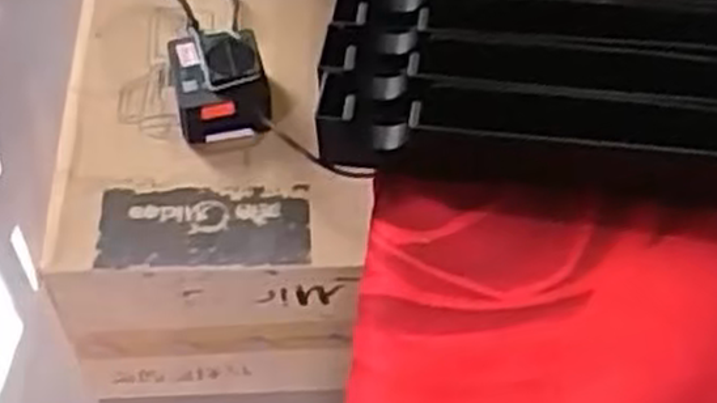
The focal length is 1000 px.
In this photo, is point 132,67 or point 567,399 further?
point 132,67

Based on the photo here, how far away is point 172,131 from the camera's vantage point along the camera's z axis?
2.682 feet

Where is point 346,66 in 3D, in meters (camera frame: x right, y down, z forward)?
(-0.005, -0.053, 0.387)

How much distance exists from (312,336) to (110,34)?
0.331 metres

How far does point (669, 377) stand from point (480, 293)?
0.069 meters

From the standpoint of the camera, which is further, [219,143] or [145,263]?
[219,143]

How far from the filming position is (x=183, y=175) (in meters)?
0.797

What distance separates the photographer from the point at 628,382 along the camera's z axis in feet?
1.103

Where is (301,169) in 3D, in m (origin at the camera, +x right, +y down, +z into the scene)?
(-0.046, -0.026, 0.805)

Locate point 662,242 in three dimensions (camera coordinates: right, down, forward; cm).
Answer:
(11.3, 1.5, 37.2)

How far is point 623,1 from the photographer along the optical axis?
1.371ft

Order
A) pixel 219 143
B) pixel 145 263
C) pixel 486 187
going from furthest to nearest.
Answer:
pixel 219 143 > pixel 145 263 > pixel 486 187

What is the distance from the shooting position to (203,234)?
2.500 ft

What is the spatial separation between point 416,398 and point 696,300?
10.8 centimetres

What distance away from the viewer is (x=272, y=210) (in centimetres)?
78.3

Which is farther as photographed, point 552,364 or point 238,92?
point 238,92

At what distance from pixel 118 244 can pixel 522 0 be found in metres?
0.429

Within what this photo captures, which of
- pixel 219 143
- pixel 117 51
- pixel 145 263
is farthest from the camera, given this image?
pixel 117 51

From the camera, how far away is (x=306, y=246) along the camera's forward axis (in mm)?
748

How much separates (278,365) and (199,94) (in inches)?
9.61

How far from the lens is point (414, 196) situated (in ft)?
1.257

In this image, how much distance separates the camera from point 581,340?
0.347m

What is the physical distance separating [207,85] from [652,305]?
51.4 centimetres
